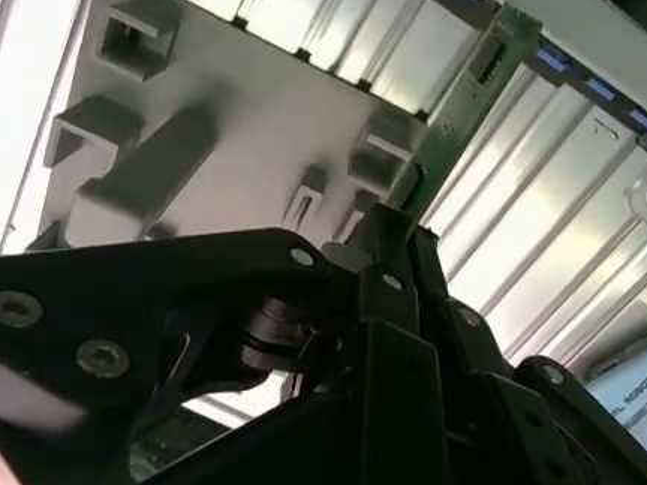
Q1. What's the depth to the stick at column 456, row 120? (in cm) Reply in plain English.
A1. Approximately 15.9 centimetres.

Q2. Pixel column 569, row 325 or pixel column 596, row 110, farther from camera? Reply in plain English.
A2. The farther one is pixel column 569, row 325.

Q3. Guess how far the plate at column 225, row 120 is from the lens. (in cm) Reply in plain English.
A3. About 37.0 centimetres from the camera.

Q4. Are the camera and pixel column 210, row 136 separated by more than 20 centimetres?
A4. Yes.

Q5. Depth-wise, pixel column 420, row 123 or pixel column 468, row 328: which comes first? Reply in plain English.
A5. Pixel column 468, row 328 is the nearer one.

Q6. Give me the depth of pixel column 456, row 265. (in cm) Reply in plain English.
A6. I'd say 41.1 centimetres.

